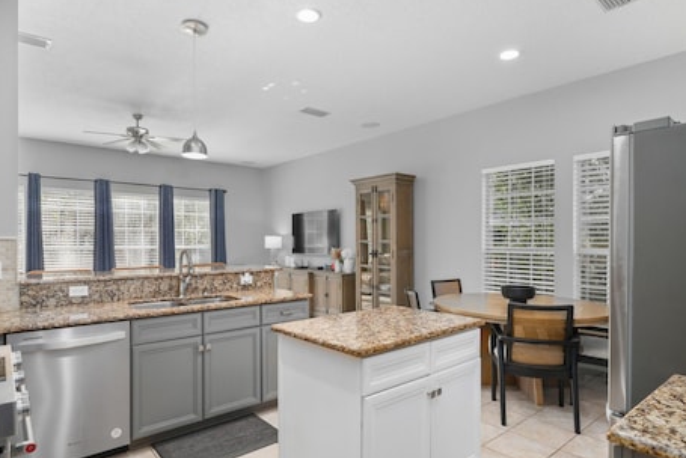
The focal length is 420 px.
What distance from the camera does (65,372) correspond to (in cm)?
234

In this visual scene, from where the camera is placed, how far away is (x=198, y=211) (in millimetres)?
8052

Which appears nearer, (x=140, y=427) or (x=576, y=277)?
(x=140, y=427)

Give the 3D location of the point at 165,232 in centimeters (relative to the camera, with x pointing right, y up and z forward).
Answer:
(-319, -9, 749)

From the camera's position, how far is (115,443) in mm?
2493

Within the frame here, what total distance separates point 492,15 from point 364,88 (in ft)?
5.38

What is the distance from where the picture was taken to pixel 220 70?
3.96 m

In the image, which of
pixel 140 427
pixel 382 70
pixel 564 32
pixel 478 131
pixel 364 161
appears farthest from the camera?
pixel 364 161

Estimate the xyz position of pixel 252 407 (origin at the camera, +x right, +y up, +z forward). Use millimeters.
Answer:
(-696, -1378, 3131)

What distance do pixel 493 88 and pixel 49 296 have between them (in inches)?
171

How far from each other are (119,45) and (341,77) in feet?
6.31

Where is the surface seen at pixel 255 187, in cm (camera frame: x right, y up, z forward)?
(-185, 85, 888)

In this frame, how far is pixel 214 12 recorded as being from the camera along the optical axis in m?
2.99

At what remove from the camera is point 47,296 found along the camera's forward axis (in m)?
2.73

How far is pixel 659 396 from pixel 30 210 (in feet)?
25.2

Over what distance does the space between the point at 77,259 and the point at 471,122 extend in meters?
6.36

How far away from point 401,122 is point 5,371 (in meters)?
5.12

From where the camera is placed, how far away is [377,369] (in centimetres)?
172

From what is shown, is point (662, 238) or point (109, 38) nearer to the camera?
point (662, 238)

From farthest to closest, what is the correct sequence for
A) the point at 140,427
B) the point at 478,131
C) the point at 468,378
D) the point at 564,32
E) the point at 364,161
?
the point at 364,161 > the point at 478,131 > the point at 564,32 > the point at 140,427 > the point at 468,378

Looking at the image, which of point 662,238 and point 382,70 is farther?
point 382,70

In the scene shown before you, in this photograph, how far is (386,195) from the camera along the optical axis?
5778mm

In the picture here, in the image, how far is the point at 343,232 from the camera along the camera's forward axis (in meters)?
7.02
